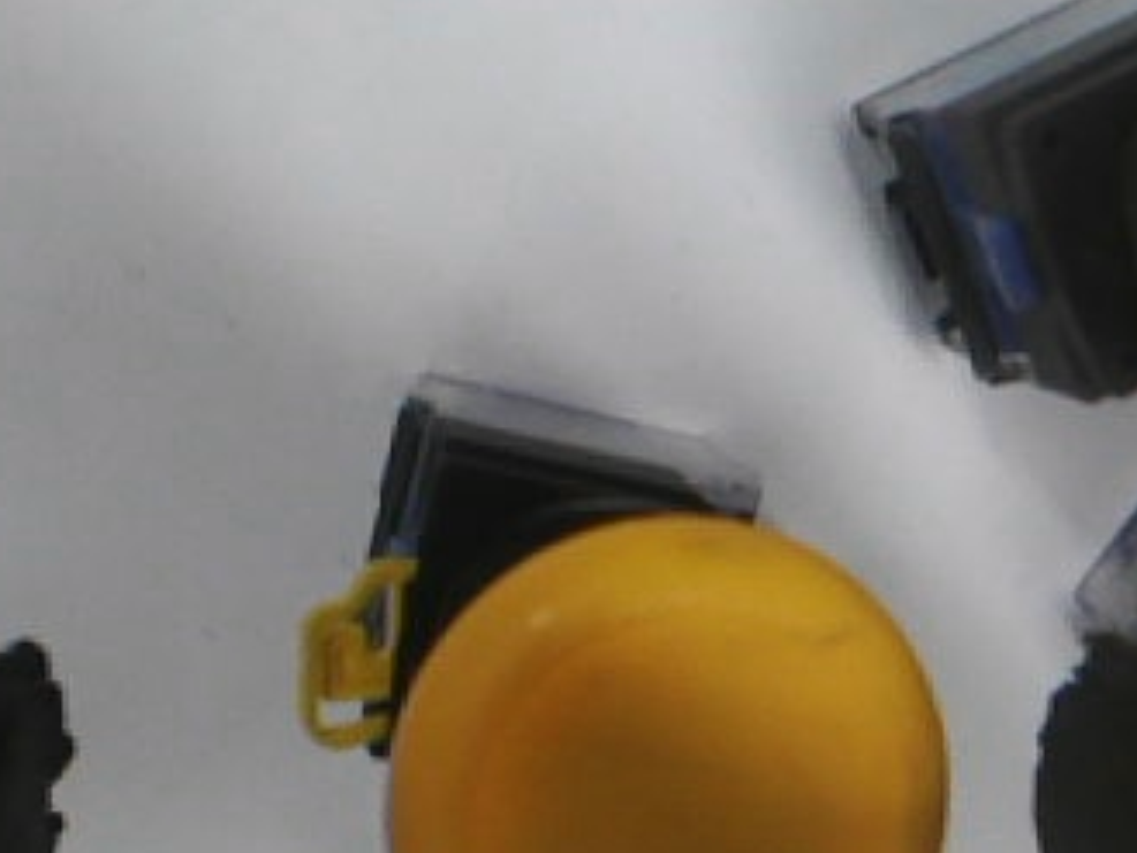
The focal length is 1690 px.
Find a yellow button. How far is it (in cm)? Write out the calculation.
Location: (672, 747)
Endpoints: (392, 797), (945, 797)
Span in the image = 945 - 392 = 553 px
Real span ~ 3.7 cm
Distance = focal length * real span / span in the image = 1690 * 3.7 / 553 = 11.3 cm
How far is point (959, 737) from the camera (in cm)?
19.5
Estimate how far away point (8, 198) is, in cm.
16.9
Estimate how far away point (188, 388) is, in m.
0.17
